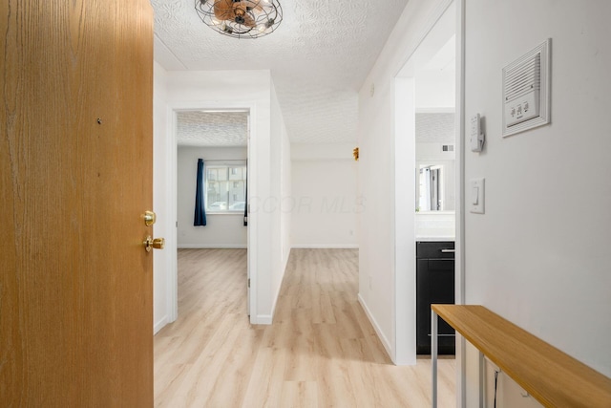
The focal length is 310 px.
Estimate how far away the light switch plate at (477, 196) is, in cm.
112.7
